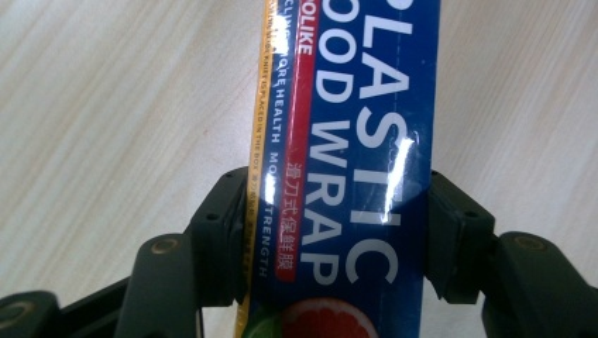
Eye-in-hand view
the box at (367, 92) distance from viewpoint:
81 millimetres
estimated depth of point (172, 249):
65 millimetres
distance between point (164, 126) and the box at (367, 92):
94 millimetres
